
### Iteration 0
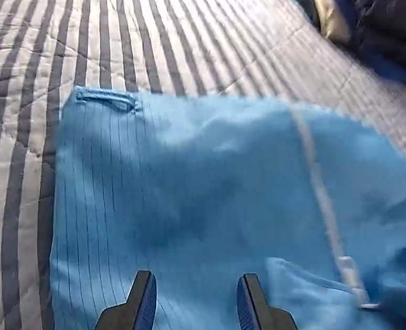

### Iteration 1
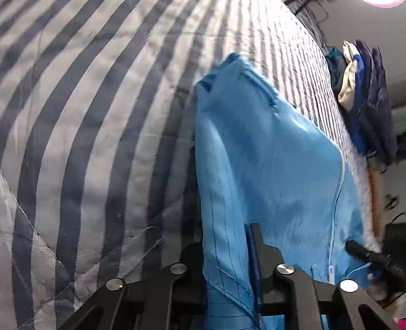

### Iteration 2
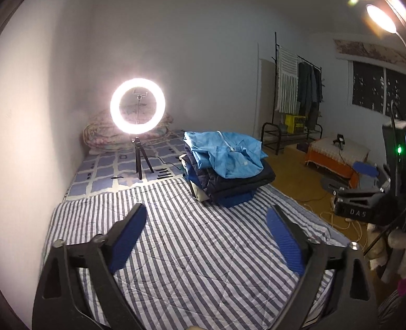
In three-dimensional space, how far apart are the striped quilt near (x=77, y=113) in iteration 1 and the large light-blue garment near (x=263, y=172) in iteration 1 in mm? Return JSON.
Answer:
{"estimate_mm": 116}
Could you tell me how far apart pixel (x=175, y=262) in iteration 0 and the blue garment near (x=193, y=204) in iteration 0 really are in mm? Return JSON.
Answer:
{"estimate_mm": 38}
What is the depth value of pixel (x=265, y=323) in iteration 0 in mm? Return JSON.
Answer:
{"estimate_mm": 79}
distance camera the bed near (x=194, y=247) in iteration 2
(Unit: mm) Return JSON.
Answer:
{"estimate_mm": 434}
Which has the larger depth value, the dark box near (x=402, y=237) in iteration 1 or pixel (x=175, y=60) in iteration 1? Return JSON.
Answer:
{"estimate": "dark box near (x=402, y=237) in iteration 1"}
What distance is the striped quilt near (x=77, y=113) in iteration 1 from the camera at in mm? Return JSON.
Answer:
{"estimate_mm": 104}
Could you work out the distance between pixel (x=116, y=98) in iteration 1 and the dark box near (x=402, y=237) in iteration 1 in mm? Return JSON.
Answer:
{"estimate_mm": 456}
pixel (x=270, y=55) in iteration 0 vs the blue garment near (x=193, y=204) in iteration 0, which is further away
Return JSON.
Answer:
{"estimate": "pixel (x=270, y=55) in iteration 0"}
